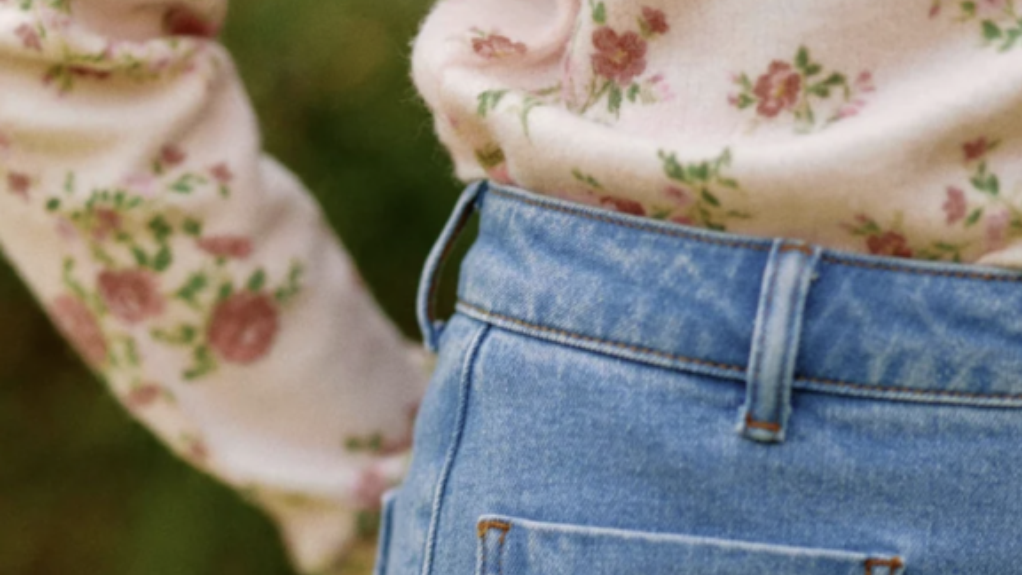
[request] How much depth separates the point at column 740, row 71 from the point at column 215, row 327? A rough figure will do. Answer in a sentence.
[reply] The point at column 215, row 327 is more remote from the camera than the point at column 740, row 71 by 17 cm.
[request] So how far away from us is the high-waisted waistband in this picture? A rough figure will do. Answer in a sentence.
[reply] In camera coordinates, the high-waisted waistband has a depth of 85 cm.
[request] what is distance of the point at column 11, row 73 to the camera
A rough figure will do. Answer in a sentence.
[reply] The z-distance from the camera to the point at column 11, row 73 is 97 cm.
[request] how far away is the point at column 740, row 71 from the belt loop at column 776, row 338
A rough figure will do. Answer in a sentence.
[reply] The real-world distance between the belt loop at column 776, row 338 and the point at column 740, row 71 is approximately 9 cm.
